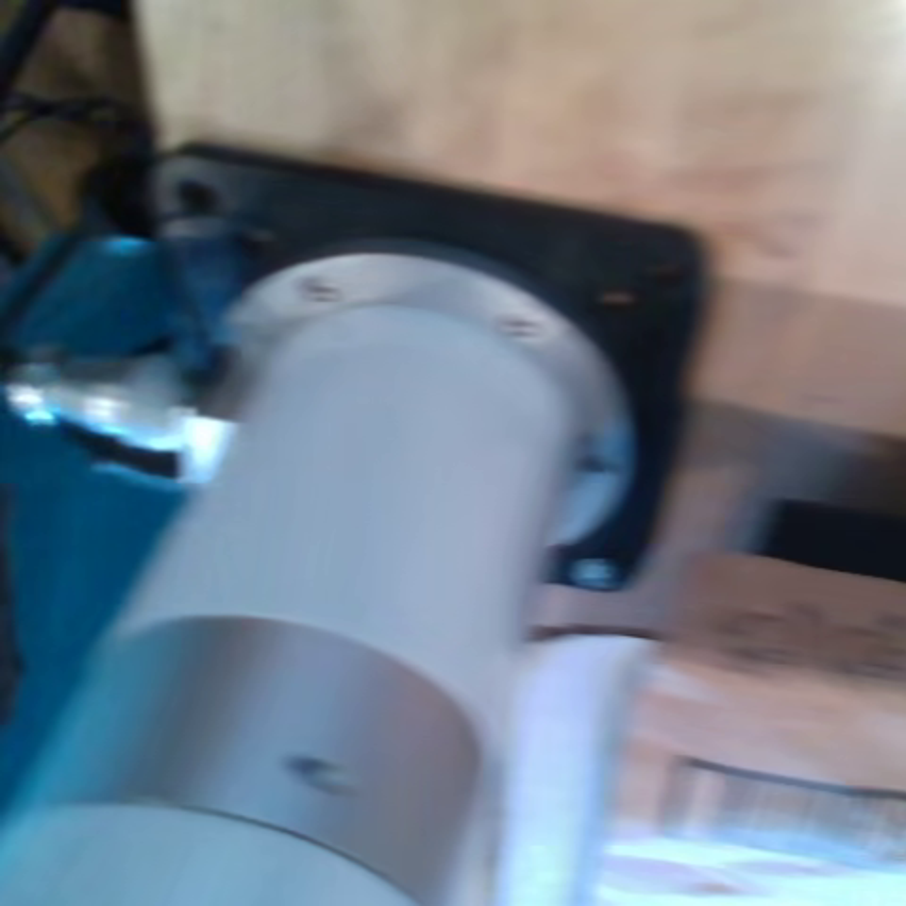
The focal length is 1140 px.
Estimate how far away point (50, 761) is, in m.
0.221
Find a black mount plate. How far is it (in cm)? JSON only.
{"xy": [627, 278], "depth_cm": 29.9}
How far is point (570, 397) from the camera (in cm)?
32.3
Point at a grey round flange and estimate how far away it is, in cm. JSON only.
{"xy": [278, 725], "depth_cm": 21.6}
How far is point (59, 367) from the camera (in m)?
0.313
